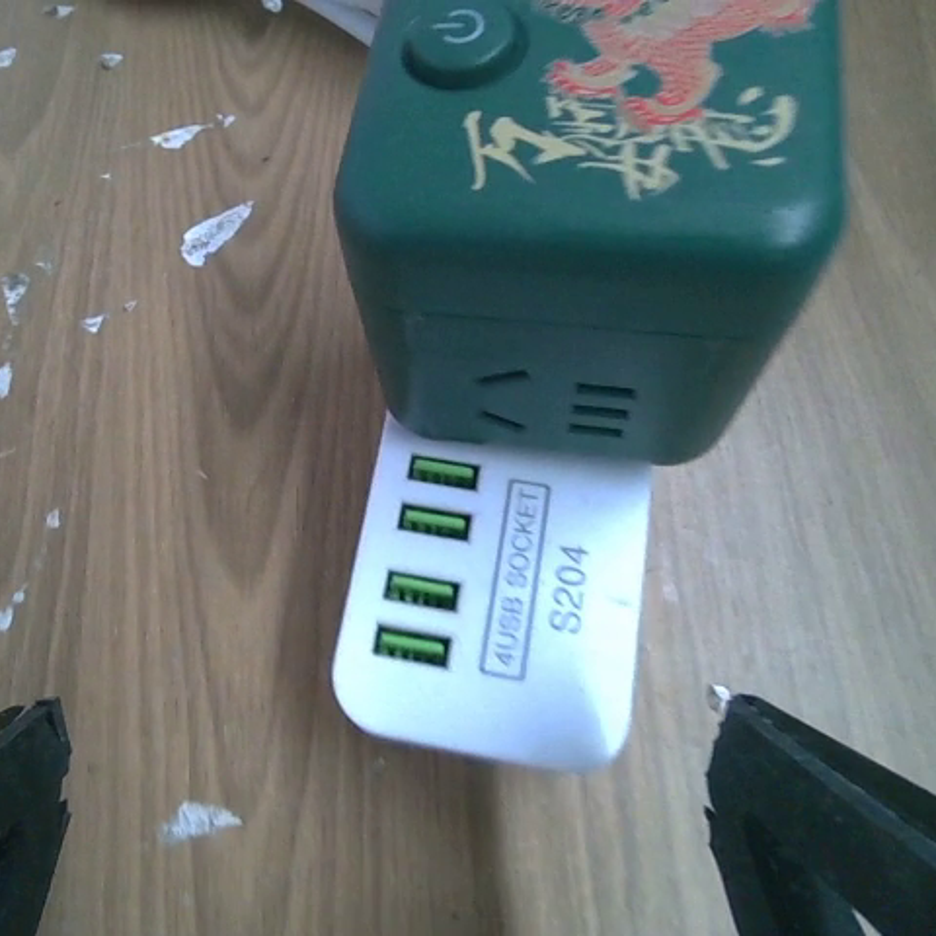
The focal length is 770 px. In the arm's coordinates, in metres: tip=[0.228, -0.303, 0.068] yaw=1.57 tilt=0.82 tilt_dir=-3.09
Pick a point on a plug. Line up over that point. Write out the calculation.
Plug: at (488, 644)
Where the gripper would land: (395, 755)
Gap right in the picture ≈ 0.015 m
Gap up in the picture ≈ 0.017 m
Picture right, in the arm's axes = (cos(yaw), sin(yaw)) = (cos(1.57), sin(1.57)) = (0.001, 1.000)
Picture up, in the arm's axes = (-sin(yaw), cos(yaw)) = (-1.000, 0.001)
Move = gap right * picture right + gap up * picture up = 0.015 * (0.001, 1.000) + 0.017 * (-1.000, 0.001) = (-0.017, 0.015) m
Goal = tip + move = (0.228, -0.303) + (-0.017, 0.015) = (0.211, -0.288) m
Length of the move = sqrt((-0.017)^2 + 0.015^2) = 0.023 m
Already lined up (within 0.02 m)? 0.023 >= 0.02, so no
